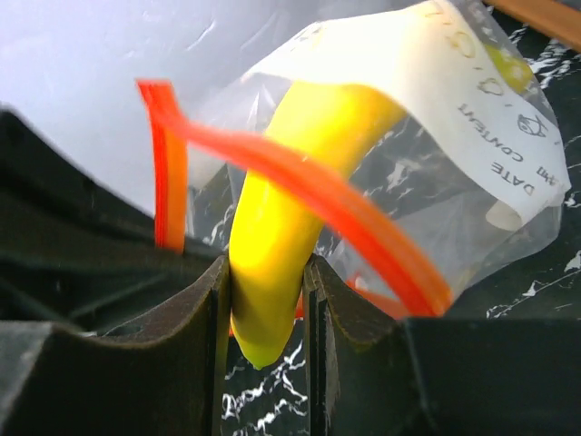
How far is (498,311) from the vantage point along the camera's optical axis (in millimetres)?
271

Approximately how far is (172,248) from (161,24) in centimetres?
43.2

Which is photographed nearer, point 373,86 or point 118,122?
point 373,86

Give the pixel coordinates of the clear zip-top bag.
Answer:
(436, 209)

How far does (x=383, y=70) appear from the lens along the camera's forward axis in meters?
0.104

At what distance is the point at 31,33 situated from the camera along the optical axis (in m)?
0.448

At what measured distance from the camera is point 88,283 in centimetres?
15.8

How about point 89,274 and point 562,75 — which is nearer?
point 89,274

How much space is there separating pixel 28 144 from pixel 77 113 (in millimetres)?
488

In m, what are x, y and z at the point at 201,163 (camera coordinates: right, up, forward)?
(-0.166, 0.106, 0.658)

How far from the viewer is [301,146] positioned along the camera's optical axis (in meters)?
0.112

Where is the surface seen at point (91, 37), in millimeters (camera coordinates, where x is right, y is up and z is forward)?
(-264, 242, 466)

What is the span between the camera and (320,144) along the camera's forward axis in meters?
0.111

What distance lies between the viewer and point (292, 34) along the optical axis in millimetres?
524

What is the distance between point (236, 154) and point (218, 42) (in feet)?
1.523

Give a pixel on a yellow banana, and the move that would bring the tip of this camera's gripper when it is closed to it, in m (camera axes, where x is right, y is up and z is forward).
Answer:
[290, 209], offset (0.008, 0.021, -0.032)

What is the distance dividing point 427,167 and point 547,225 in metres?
0.120

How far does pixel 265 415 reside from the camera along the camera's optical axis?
402mm
